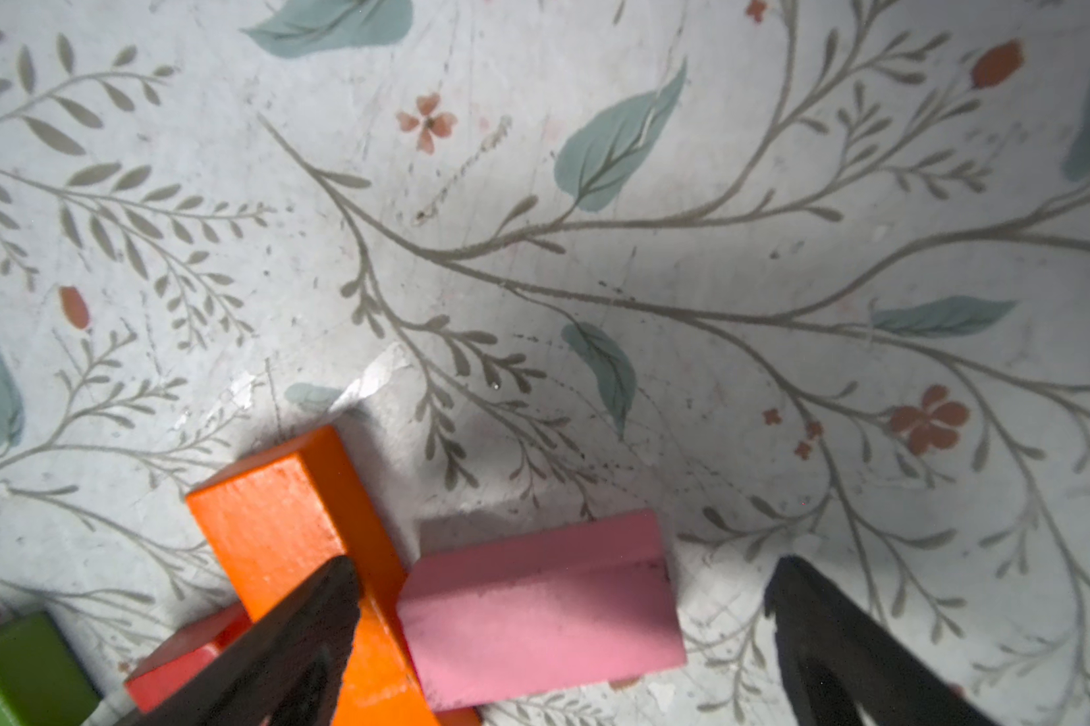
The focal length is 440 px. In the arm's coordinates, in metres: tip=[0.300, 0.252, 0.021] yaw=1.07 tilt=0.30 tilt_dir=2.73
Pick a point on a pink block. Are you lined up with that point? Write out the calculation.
Pink block: pixel (539, 617)
Spot straight below the gripper: (574, 581)
Offset right in the image ≈ -0.007 m
Offset up in the image ≈ -0.007 m
Image right, in the arm's axes = (cos(yaw), sin(yaw)) = (cos(1.07), sin(1.07)) = (0.480, 0.877)
Image up, in the arm's axes = (-sin(yaw), cos(yaw)) = (-0.877, 0.480)
Move = offset right × image right + offset up × image up = -0.007 × (0.480, 0.877) + (-0.007) × (-0.877, 0.480) = (0.003, -0.009) m
Goal = tip + move = (0.300, 0.252) + (0.003, -0.009) = (0.303, 0.243) m
Length of the move = √(0.003² + (-0.009)²) = 0.009 m
Lined up (within 0.02 m)? 0.009 < 0.02, so yes
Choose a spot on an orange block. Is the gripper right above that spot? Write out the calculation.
Orange block: pixel (293, 510)
Spot straight below the gripper: (574, 581)
Offset right in the image ≈ -0.059 m
Offset up in the image ≈ 0.014 m
Image right, in the arm's axes = (cos(yaw), sin(yaw)) = (cos(1.07), sin(1.07)) = (0.480, 0.877)
Image up, in the arm's axes = (-sin(yaw), cos(yaw)) = (-0.877, 0.480)
Move = offset right × image right + offset up × image up = -0.059 × (0.480, 0.877) + 0.014 × (-0.877, 0.480) = (-0.041, -0.045) m
Goal = tip + move = (0.300, 0.252) + (-0.041, -0.045) = (0.259, 0.207) m
Length of the move = √((-0.041)² + (-0.045)²) = 0.061 m
Lined up (within 0.02 m)? 0.061 ≥ 0.02, so no
